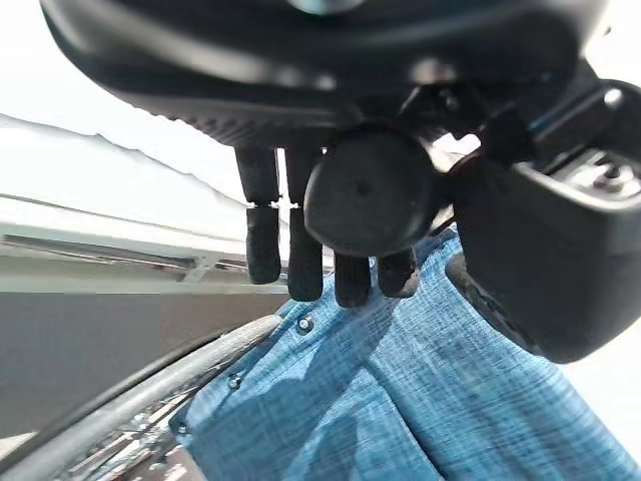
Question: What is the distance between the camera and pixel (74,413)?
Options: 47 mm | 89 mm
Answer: 89 mm

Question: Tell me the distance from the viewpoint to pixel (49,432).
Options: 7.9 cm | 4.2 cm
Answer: 7.9 cm

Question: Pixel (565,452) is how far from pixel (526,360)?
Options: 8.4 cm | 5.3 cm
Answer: 5.3 cm

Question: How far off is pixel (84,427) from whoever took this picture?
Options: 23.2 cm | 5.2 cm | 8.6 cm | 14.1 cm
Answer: 8.6 cm

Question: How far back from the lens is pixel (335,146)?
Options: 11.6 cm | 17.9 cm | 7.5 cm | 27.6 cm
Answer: 7.5 cm

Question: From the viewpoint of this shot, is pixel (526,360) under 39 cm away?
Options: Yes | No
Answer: Yes

